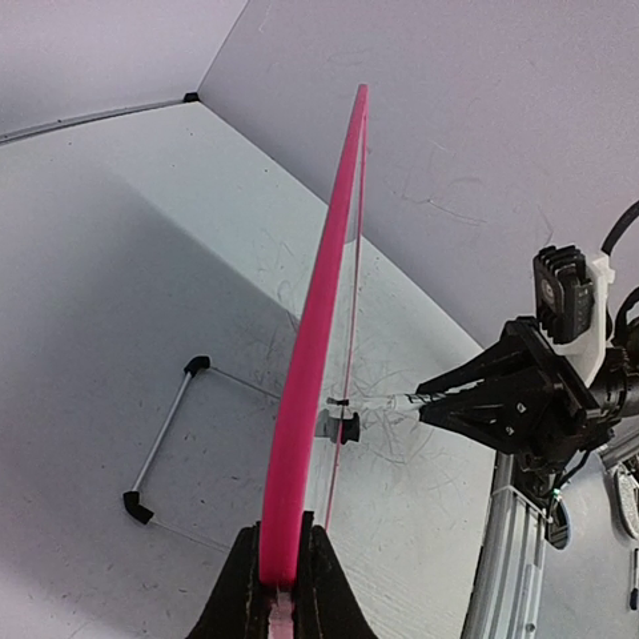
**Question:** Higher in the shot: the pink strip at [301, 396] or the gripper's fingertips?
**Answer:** The pink strip at [301, 396] is higher in the shot.

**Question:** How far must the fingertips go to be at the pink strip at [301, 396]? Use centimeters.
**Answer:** The distance separating the pink strip at [301, 396] from the fingertips is 4.4 cm.

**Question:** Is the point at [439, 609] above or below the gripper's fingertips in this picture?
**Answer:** The point at [439, 609] appears below the gripper's fingertips in the picture.

